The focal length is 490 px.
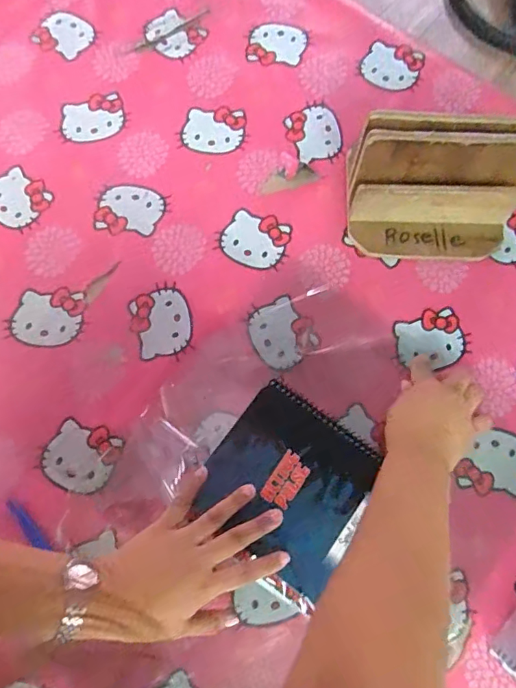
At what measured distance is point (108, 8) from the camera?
2.332ft

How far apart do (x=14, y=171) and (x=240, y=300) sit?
13.05 inches

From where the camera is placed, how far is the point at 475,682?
460 mm

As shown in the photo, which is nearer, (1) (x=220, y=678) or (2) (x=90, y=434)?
(1) (x=220, y=678)

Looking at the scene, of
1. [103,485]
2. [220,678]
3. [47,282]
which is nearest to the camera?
[220,678]

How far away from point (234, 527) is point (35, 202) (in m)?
0.459

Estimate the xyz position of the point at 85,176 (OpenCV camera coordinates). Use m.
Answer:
(-0.216, -0.209, 0.624)

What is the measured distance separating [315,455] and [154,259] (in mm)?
303

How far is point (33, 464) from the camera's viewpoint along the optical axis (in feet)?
1.716

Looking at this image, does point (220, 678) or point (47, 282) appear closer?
point (220, 678)

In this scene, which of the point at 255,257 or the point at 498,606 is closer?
the point at 498,606

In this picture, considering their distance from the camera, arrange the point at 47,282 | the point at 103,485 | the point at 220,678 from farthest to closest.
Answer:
the point at 47,282 > the point at 103,485 > the point at 220,678

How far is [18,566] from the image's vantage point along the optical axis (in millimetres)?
404

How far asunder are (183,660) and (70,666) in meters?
0.109

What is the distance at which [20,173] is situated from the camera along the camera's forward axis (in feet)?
2.052

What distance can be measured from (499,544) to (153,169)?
591 mm

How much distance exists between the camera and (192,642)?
0.476 metres

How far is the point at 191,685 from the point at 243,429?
251 millimetres

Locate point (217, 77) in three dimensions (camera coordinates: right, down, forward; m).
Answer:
(-0.054, -0.355, 0.670)

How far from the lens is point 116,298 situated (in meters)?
0.579

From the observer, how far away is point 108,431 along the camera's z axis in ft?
1.752

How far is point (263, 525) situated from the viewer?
0.440m

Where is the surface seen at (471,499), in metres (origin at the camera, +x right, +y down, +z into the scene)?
(0.227, 0.165, 0.513)
